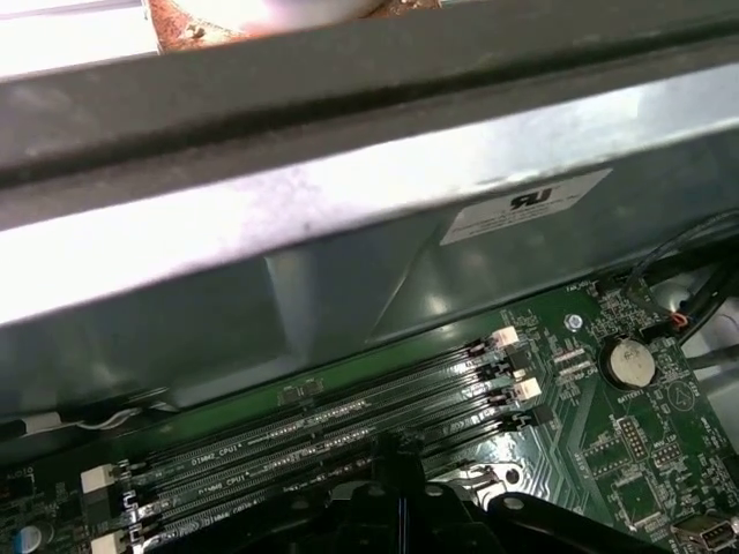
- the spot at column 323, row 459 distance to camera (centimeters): 16.9
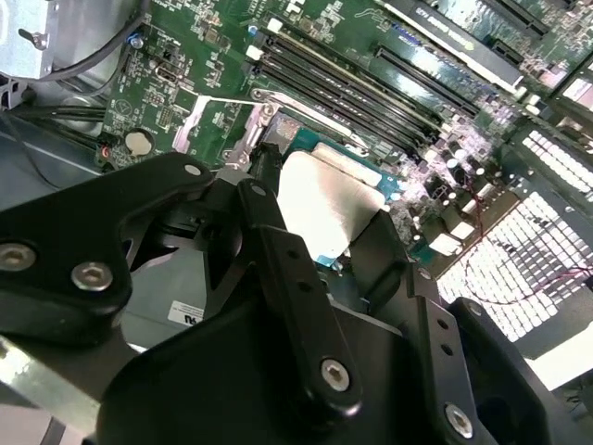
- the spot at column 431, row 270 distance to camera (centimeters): 34.3
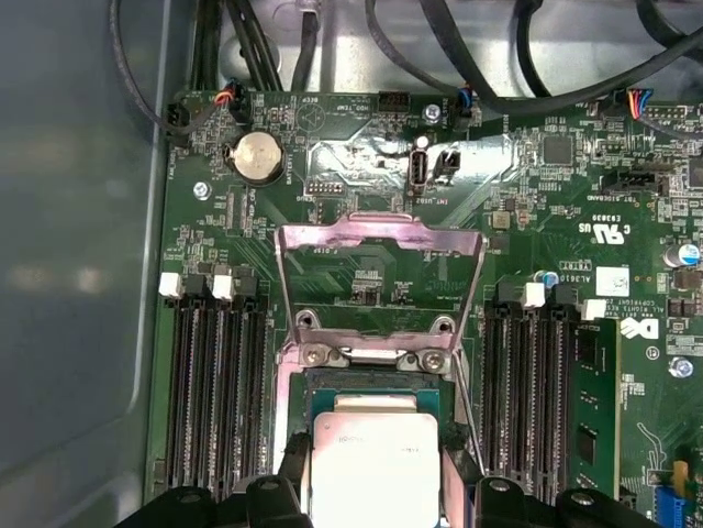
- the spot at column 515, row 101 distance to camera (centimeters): 16.8
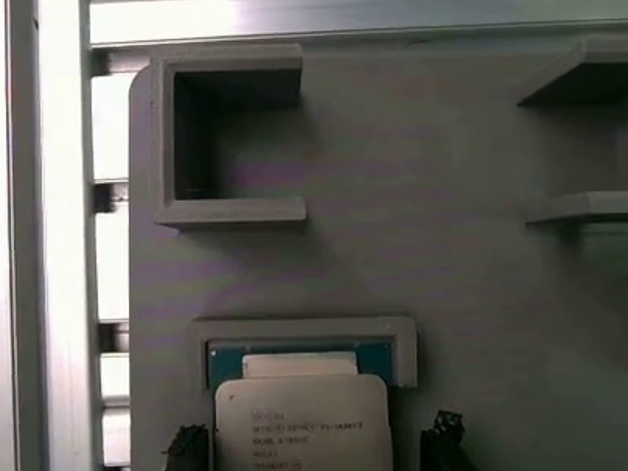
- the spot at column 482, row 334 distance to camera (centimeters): 17.2
